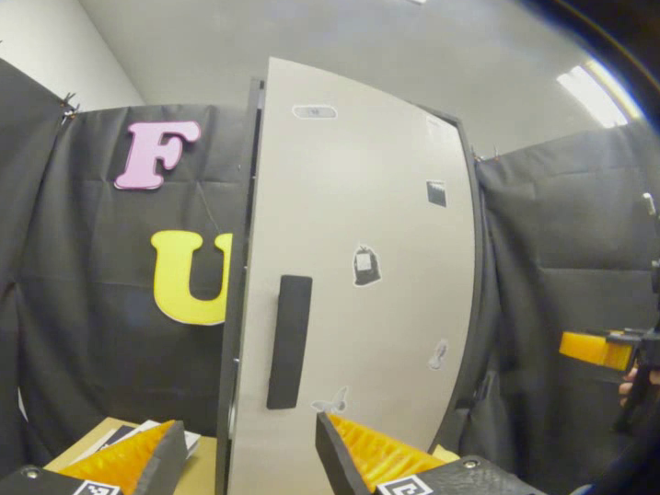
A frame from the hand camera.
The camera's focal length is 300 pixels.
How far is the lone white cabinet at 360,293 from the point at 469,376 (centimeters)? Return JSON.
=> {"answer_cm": 90.7}
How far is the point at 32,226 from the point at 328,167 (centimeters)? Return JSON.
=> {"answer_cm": 104.2}
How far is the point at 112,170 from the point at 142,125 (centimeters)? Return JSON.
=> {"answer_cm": 24.2}
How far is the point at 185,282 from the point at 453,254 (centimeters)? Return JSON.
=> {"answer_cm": 74.3}
